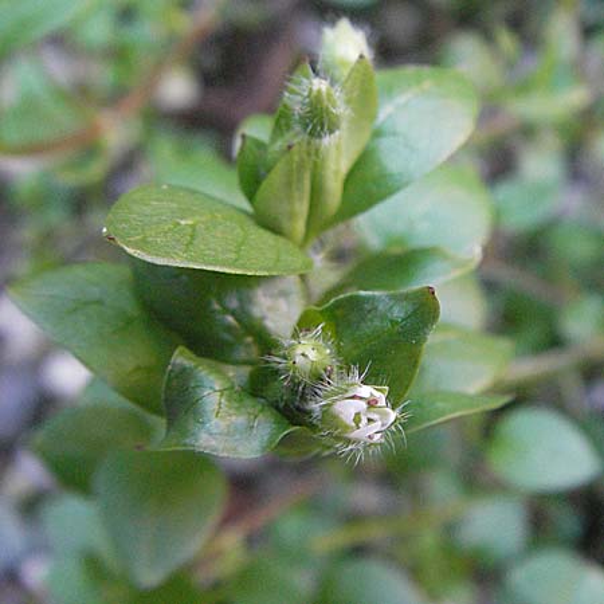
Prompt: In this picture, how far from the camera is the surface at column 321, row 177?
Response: It's 3.6in away.

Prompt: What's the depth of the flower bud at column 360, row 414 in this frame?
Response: 3.2in from the camera.

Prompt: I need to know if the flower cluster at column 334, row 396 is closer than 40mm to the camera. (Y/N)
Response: N

